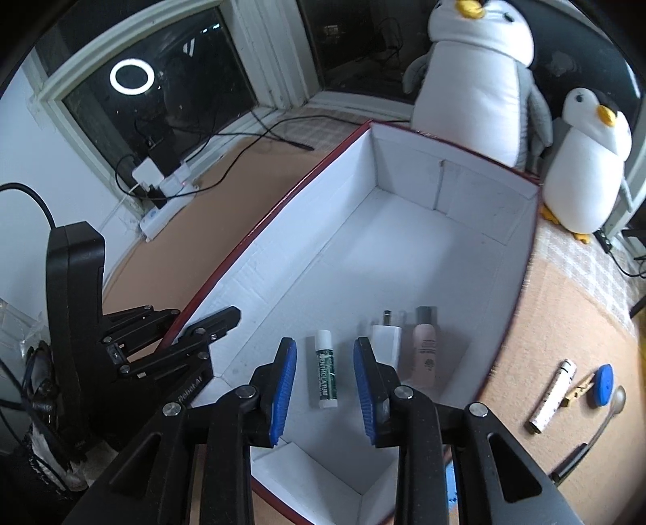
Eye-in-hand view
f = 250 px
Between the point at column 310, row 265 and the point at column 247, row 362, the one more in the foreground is the point at column 247, row 362.
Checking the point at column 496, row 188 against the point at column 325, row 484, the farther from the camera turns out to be the point at column 496, row 188.
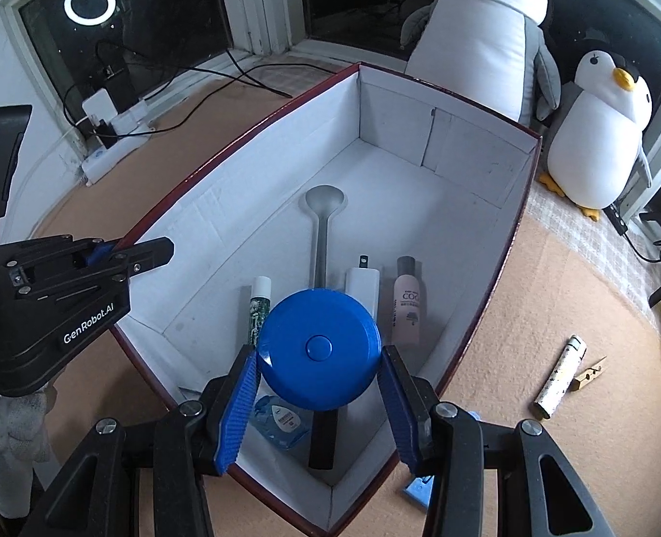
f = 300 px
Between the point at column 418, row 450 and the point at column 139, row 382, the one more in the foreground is the point at column 418, row 450.
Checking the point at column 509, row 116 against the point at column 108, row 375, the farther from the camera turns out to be the point at column 509, row 116.
